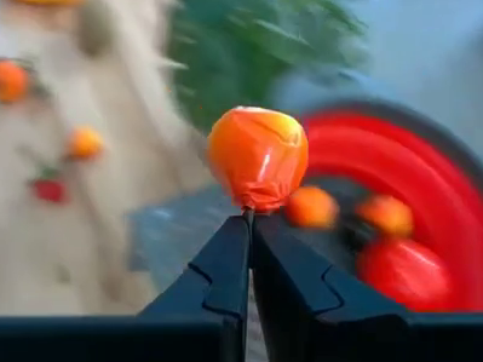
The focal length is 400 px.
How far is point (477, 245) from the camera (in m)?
0.273
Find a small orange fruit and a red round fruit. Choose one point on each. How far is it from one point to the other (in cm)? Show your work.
Small orange fruit: at (311, 210), depth ≈ 28.4 cm
Red round fruit: at (400, 266), depth ≈ 26.3 cm
Gap across the image ≈ 6.6 cm
Depth gap = 28.4 − 26.3 = 2.1 cm
Straight-line distance = √(gap across the image² + depth gap²) = √(6.6² + 2.1²) = 6.9 cm
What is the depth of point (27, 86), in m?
0.465
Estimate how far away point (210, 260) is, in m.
0.077
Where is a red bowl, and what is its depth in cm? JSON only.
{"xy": [379, 145], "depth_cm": 29.9}
